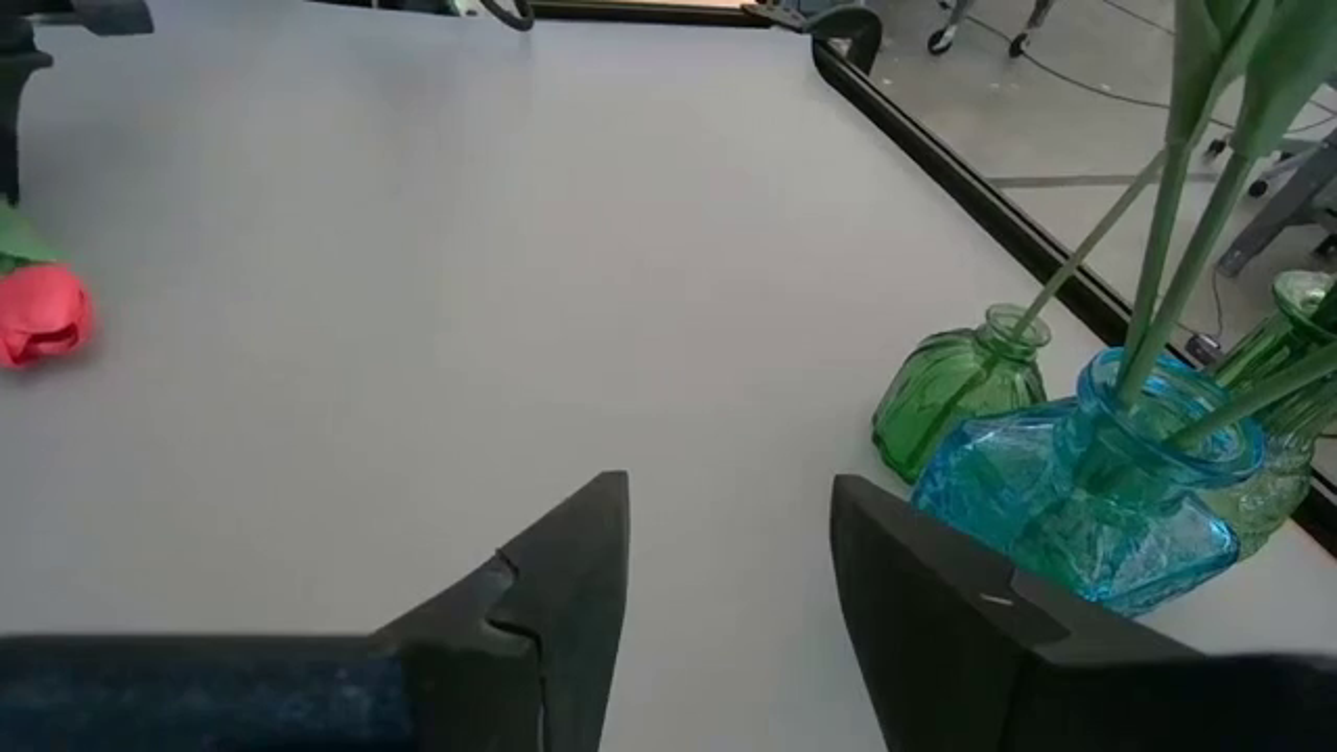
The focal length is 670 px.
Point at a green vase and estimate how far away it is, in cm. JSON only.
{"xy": [968, 377], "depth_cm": 28.1}
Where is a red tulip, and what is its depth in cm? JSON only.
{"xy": [44, 299], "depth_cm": 26.5}
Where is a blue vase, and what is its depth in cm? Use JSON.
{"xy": [1056, 479], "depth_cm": 19.0}
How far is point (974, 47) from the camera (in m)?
3.663
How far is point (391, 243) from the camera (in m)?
0.361
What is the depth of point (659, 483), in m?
0.286
